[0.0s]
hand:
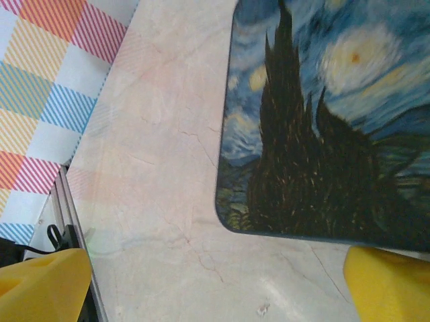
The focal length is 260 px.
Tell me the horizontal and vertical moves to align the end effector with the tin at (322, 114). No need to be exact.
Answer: Adjust 1 inch to the right and 2 inches up.
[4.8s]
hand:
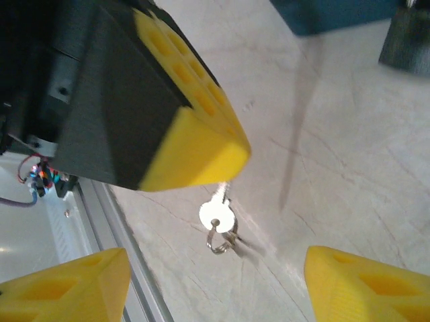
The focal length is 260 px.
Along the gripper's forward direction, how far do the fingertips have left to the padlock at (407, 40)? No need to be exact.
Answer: 3 inches ahead.
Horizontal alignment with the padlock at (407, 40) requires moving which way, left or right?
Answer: Right.
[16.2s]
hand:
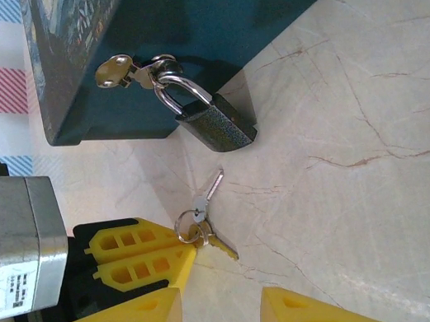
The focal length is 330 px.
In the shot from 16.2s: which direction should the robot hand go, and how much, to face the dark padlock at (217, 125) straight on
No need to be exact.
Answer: The move is 0 inches to the left and 1 inch up.
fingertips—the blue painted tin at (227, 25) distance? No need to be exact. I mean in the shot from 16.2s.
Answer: Around 4 inches, I'd say.
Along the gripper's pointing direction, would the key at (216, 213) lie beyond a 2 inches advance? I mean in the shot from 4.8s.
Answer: no
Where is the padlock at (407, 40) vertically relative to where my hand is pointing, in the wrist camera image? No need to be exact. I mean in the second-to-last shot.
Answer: 3 inches up relative to the gripper axis.
